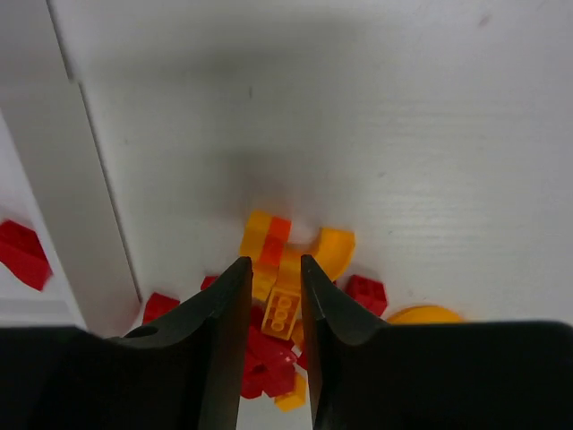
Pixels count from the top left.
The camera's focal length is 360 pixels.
Prompt: What is the true 3D distance from the surface at (251, 231) to the surface at (105, 288) in meters?
Response: 0.075

Prompt: Please tell me the depth of the surface at (105, 288) as seen from the camera. Measure in meters.
Response: 0.163

Prompt: What depth does the camera see the surface at (393, 25) at in meters?
Response: 0.125

Prompt: Please report the distance between the lens and the surface at (59, 322). Measure in meters.
Response: 0.206

Prompt: What is the Euclidean distance between the surface at (59, 322) and the surface at (410, 112) in meters?
Response: 0.220

Prompt: How far does the surface at (136, 47) lie from the point of view of this shot in meters?
Response: 0.135

Prompt: how far away is the surface at (84, 272) from the camera in this shot
Measure in meters.
Response: 0.149

